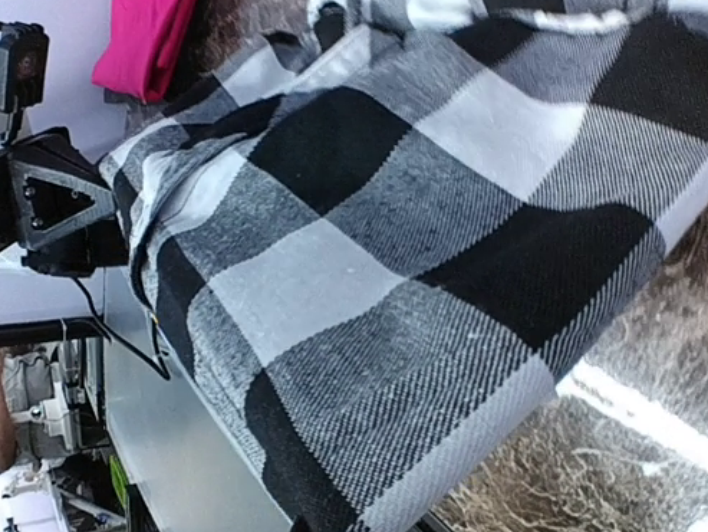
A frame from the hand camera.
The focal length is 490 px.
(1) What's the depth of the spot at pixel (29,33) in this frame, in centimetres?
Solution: Approximately 21.9 cm.
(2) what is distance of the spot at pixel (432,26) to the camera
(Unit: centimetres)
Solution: Approximately 20.5 cm.
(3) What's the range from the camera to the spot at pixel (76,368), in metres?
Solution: Approximately 1.092 m.
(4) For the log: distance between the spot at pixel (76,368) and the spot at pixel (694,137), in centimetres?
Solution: Approximately 129.8 cm.
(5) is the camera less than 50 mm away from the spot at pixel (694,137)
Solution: No.
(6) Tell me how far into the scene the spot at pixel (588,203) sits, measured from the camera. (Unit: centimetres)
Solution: Approximately 11.4 cm.
